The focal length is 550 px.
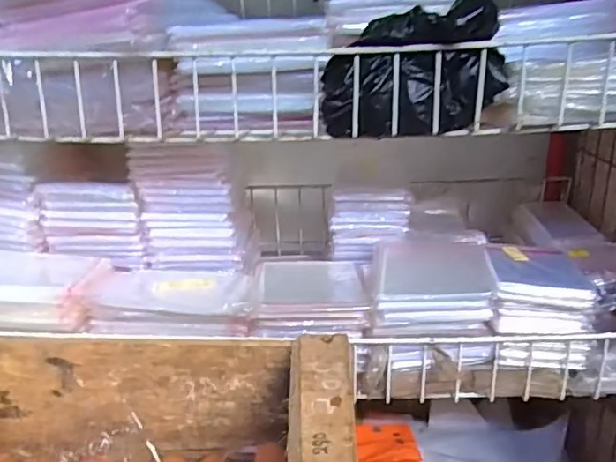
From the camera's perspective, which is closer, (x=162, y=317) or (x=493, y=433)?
(x=162, y=317)

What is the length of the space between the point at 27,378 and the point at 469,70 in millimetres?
547

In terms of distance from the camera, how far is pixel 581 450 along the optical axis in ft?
2.726

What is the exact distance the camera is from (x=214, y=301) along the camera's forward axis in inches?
23.61

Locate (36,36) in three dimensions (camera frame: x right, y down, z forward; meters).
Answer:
(-0.262, -0.188, 0.535)

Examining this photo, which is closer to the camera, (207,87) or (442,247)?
(207,87)

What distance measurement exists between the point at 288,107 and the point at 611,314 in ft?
1.567

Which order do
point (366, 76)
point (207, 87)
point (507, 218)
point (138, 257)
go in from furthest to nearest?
point (507, 218), point (138, 257), point (207, 87), point (366, 76)

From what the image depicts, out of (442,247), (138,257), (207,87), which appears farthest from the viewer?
(138,257)

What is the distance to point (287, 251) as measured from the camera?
91.7 cm

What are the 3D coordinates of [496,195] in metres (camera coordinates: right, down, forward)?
(0.291, -0.055, 0.857)

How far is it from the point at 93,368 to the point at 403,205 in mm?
418

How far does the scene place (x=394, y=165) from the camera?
872 mm

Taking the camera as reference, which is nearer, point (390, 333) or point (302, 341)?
point (302, 341)

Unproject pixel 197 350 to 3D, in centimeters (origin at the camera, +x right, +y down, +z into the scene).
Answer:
(-11.2, 12.1, 56.2)

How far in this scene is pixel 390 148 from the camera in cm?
87.3

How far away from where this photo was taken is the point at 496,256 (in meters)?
0.653

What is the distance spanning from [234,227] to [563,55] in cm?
43.9

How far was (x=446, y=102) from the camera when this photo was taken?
0.517m

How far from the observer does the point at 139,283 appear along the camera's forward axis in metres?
0.683

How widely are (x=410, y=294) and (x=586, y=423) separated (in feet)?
1.486

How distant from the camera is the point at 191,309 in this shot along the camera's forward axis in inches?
23.49

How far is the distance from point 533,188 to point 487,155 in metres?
0.091
